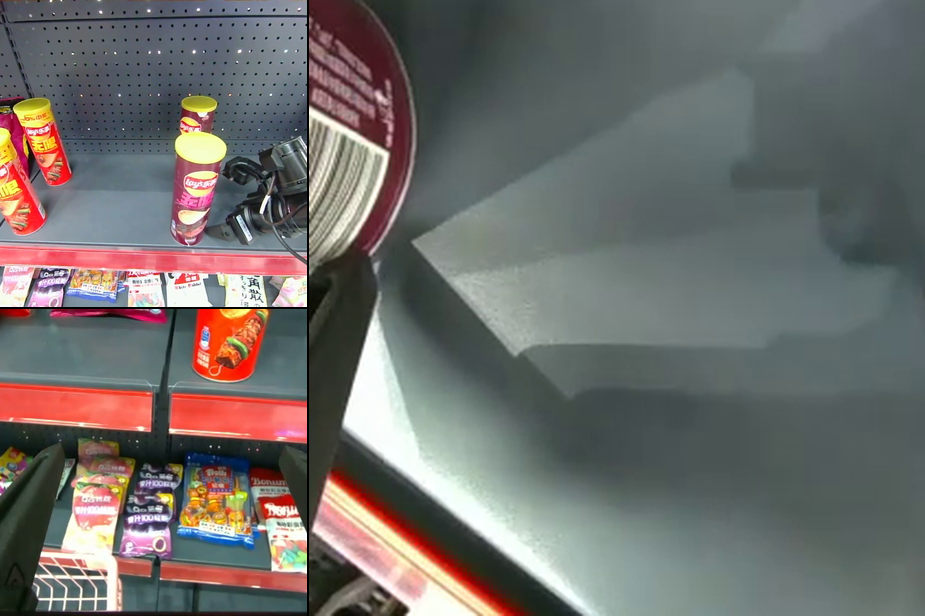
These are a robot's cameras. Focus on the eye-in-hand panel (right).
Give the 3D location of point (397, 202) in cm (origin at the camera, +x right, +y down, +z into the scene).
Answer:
(-4.0, -1.9, 13.1)

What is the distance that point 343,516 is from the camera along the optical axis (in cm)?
14.2

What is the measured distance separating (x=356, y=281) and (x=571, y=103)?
0.051 metres

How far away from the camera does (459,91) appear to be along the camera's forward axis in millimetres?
134

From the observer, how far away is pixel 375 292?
13.5 cm

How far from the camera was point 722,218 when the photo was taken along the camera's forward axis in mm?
136

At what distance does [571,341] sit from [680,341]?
2.0 centimetres

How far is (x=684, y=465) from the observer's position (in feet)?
0.446

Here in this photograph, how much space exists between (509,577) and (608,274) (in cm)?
6.2

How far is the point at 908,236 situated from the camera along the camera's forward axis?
13.7 centimetres

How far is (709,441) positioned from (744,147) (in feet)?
0.181

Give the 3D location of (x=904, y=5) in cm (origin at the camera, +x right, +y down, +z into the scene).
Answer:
(5.4, -5.7, 13.7)

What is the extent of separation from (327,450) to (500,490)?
4.1cm

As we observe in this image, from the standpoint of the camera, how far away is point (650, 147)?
13.6 centimetres

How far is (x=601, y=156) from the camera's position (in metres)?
0.135

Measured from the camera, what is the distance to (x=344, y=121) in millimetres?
105

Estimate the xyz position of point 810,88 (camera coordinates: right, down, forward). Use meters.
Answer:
(0.036, -0.041, 0.136)
